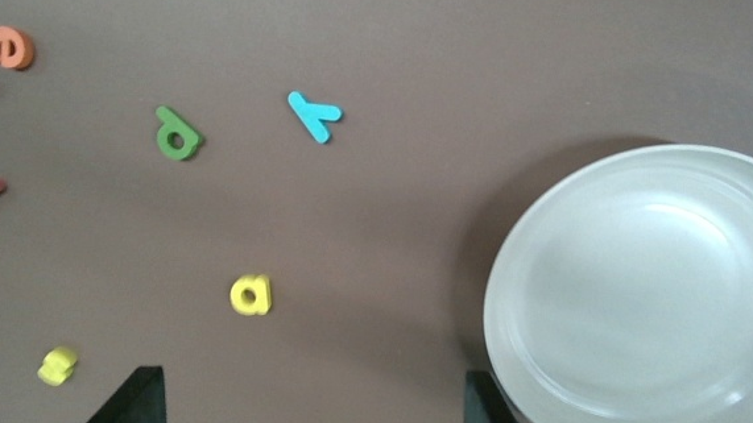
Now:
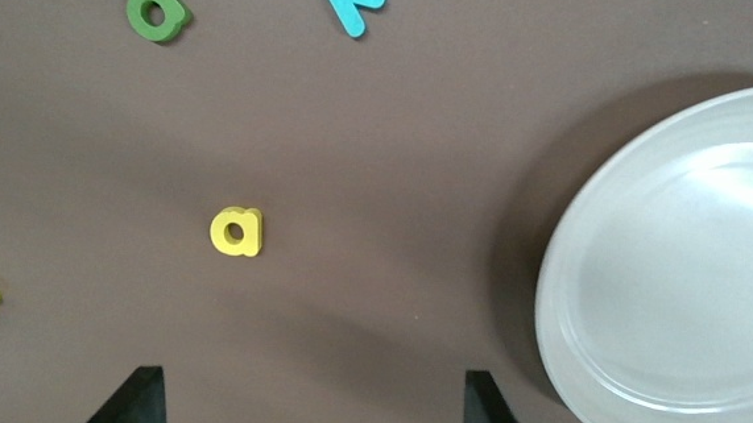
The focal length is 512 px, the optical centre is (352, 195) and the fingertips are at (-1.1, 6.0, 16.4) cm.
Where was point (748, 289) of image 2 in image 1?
[672, 304]
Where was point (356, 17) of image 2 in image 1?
[321, 128]
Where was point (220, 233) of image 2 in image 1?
[238, 298]
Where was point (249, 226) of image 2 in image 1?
[259, 290]
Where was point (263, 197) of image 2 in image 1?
[268, 266]
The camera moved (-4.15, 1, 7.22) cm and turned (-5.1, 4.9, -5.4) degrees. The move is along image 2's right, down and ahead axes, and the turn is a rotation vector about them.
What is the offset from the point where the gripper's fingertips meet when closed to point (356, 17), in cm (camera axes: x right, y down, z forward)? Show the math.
In image 1: (321, 128)
Lens distortion: small
Without the rotation = (321, 128) rotated by (5.1, -4.9, 5.4) degrees = (285, 75)
Disparity in x = 285 - 356 = -71 px
Pixels from centre = 285 - 352 = -67 px
Depth = (focal length * move right - pixels from centre * move ahead) / disparity = (512 * (-4.15) - (-67) * 7.22) / (-71) = (-2124.8 - (-483.74)) / (-71) = -1641.06 / (-71) = 23.1 cm
Right of the camera = (x - centre x) * depth / focal length = (356 - 352) * 23.1 / 512 = 0.2 cm
Down from the camera = (y - centre y) * depth / focal length = (17 - 195) * 23.1 / 512 = -8.0 cm
Offset = (right, down, depth) - fingertips = (0.2, -8.0, 23.1) - (-1.1, 6.0, 16.4) = (1.3, -14.0, 6.7) cm
Would the fingertips close on that exact spot? no
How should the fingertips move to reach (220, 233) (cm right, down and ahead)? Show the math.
In image 1: (238, 298)
Lens distortion: small
Without the rotation = (238, 298) rotated by (5.1, -4.9, 5.4) degrees = (186, 240)
Disparity in x = 186 - 220 = -34 px
Pixels from centre = 186 - 352 = -166 px
Depth = (focal length * move right - pixels from centre * move ahead) / disparity = (512 * (-4.15) - (-166) * 7.22) / (-34) = (-2124.8 - (-1198.52)) / (-34) = -926.28 / (-34) = 27.2 cm
Right of the camera = (x - centre x) * depth / focal length = (220 - 352) * 27.2 / 512 = -7.0 cm
Down from the camera = (y - centre y) * depth / focal length = (233 - 195) * 27.2 / 512 = 2.0 cm
Offset = (right, down, depth) - fingertips = (-7.0, 2.0, 27.2) - (-1.1, 6.0, 16.4) = (-5.9, -4.0, 10.8) cm
Would the fingertips close on that exact spot? no
